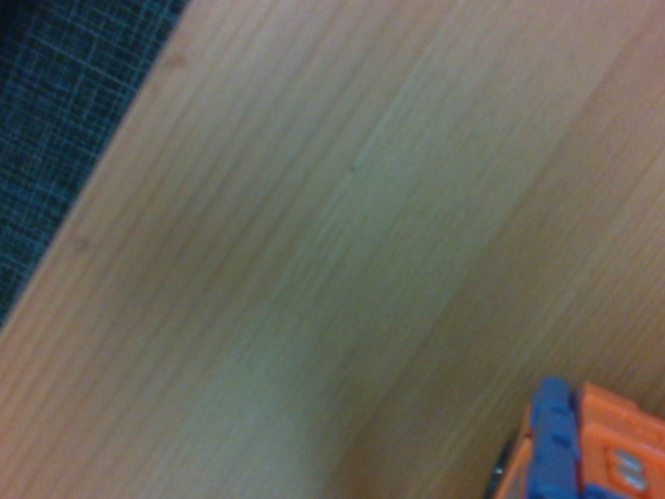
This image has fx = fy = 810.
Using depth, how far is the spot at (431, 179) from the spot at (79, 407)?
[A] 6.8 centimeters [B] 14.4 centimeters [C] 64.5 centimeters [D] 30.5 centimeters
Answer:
[B]
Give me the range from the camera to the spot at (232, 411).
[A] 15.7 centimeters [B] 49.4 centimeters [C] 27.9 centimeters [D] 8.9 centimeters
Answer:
[C]
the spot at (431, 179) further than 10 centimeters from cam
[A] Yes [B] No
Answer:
[A]
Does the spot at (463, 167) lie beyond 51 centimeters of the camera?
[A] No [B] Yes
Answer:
[A]
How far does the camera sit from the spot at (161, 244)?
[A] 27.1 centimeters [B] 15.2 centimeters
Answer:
[A]
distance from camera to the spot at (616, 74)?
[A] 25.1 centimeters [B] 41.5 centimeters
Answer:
[A]
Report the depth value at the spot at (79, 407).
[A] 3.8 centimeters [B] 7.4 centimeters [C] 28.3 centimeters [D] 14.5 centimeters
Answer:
[C]
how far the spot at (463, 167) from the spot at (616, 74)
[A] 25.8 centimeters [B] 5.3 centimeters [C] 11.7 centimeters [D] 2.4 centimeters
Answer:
[B]
